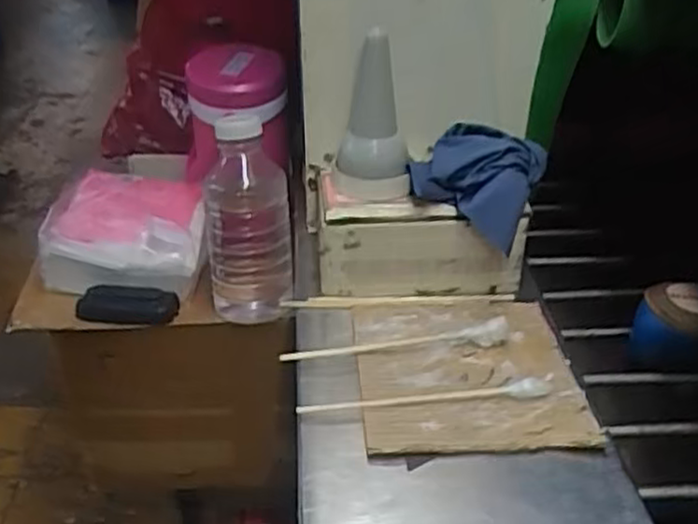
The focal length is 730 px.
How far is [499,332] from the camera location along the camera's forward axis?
64.8cm

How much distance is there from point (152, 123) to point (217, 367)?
0.406 m

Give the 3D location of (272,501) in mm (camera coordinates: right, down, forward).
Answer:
(-110, 342, 1041)

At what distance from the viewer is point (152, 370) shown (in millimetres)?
847

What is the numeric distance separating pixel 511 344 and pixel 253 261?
0.310 metres

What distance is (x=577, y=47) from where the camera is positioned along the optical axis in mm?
808

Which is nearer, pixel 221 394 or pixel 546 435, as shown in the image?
pixel 546 435

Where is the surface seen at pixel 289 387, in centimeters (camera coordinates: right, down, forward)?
(-7.2, 15.0, 86.9)

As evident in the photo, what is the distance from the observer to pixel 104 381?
0.863 metres

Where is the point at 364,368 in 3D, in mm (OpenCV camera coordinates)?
(13, 90, 626)

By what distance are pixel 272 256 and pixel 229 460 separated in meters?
0.304

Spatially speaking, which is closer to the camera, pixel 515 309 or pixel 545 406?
pixel 545 406

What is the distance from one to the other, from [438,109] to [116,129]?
0.504m

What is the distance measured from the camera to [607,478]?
0.536 m

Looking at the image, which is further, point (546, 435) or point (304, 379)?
point (304, 379)

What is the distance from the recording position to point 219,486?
1.000 metres

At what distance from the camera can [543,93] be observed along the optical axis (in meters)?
0.806

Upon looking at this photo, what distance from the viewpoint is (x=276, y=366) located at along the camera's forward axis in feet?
2.764

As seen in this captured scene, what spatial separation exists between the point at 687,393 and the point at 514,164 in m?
0.262

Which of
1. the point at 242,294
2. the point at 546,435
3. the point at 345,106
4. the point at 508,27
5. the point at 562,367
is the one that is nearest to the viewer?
the point at 546,435

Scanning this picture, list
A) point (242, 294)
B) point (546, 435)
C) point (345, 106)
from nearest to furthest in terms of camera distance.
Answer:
point (546, 435) < point (242, 294) < point (345, 106)

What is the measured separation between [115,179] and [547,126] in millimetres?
532

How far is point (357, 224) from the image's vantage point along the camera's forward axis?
67.6 centimetres
